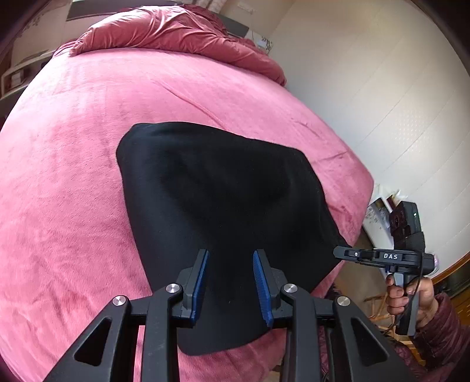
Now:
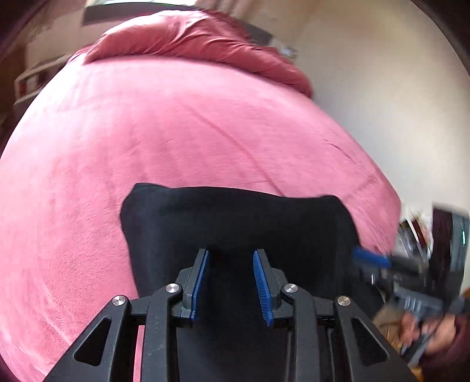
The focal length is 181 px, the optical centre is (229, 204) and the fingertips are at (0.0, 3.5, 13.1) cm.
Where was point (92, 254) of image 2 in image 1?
[88, 188]
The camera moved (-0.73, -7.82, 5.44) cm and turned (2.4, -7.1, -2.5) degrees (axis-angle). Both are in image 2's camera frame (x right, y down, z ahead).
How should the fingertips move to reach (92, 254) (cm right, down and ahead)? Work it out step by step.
Same point in image 1: (88, 188)
Lens distortion: too large to triangulate
Depth by eye ≈ 15.4 cm
Right of the camera ≈ -15.3 cm
Down from the camera ≈ 5.6 cm
Offset = (right, down, depth) - fingertips = (-15.3, 5.6, 15.4) - (0.0, 3.5, 13.1) = (-15.3, 2.1, 2.3) cm
If I closed now, would that point be between the fingertips? no
